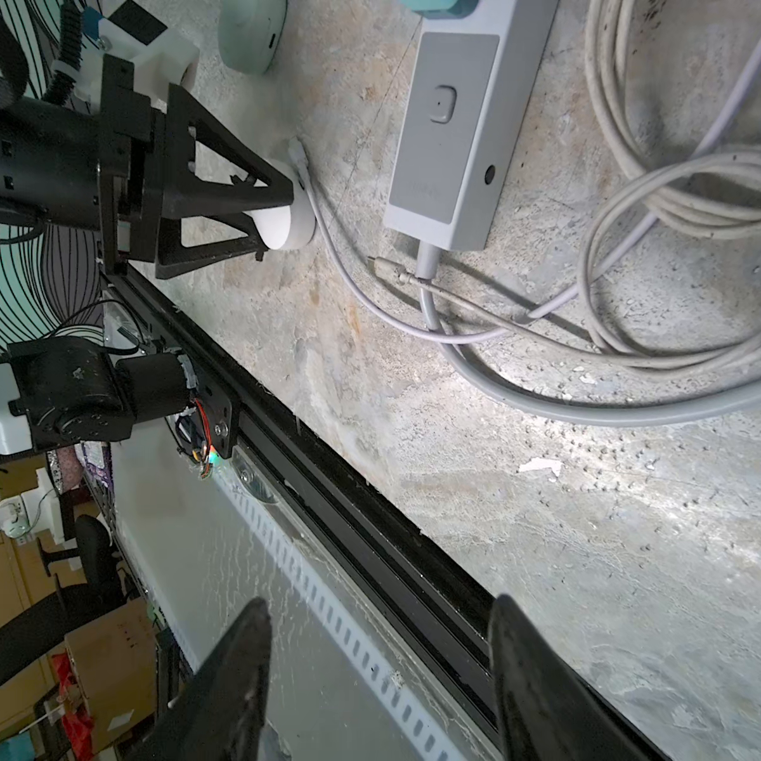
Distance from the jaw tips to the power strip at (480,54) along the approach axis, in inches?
5.5 in
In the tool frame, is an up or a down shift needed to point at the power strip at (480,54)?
up
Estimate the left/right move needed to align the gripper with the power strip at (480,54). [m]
0.041 m to the right
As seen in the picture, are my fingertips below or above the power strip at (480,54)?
below
